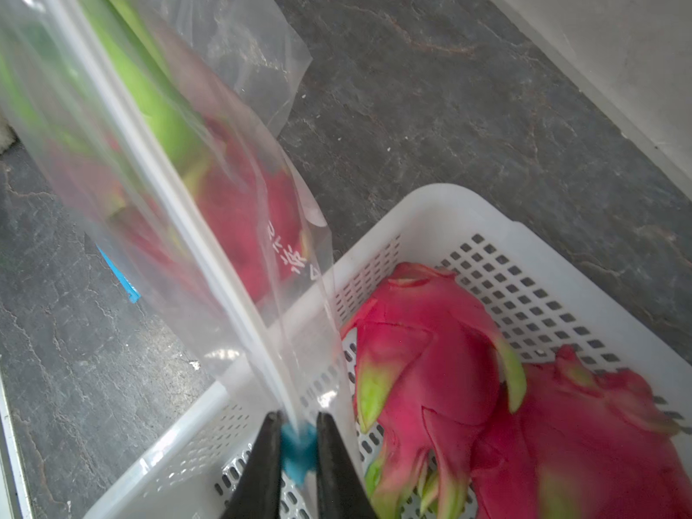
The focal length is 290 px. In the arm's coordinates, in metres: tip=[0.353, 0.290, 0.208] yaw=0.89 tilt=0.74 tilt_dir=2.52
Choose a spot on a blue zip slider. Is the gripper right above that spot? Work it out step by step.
Blue zip slider: pixel (298, 450)
Spot straight below the gripper: (305, 425)
Gap right in the picture ≈ -0.001 m
Gap up in the picture ≈ -0.003 m
Picture right, in the arm's axes = (cos(yaw), sin(yaw)) = (cos(0.89), sin(0.89)) = (0.629, 0.777)
Picture up, in the arm's axes = (-sin(yaw), cos(yaw)) = (-0.777, 0.629)
Move = gap right × picture right + gap up × picture up = -0.001 × (0.629, 0.777) + (-0.003) × (-0.777, 0.629) = (0.002, -0.003) m
Target = tip + move = (0.353, 0.290) + (0.002, -0.003) = (0.355, 0.287) m
Distance to move = √(0.002² + (-0.003)²) = 0.004 m
Lined up (within 0.02 m)? 0.004 < 0.02, so yes
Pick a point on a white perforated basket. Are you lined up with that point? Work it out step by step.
White perforated basket: pixel (443, 193)
Spot straight below the gripper: (305, 425)
Gap right in the picture ≈ 0.092 m
Gap up in the picture ≈ 0.121 m
Picture right, in the arm's axes = (cos(yaw), sin(yaw)) = (cos(0.89), sin(0.89)) = (0.629, 0.777)
Picture up, in the arm's axes = (-sin(yaw), cos(yaw)) = (-0.777, 0.629)
Move = gap right × picture right + gap up × picture up = 0.092 × (0.629, 0.777) + 0.121 × (-0.777, 0.629) = (-0.036, 0.148) m
Target = tip + move = (0.353, 0.290) + (-0.036, 0.148) = (0.317, 0.438) m
Distance to move = √((-0.036)² + 0.148²) = 0.152 m
Lined up (within 0.02 m)? 0.152 ≥ 0.02, so no
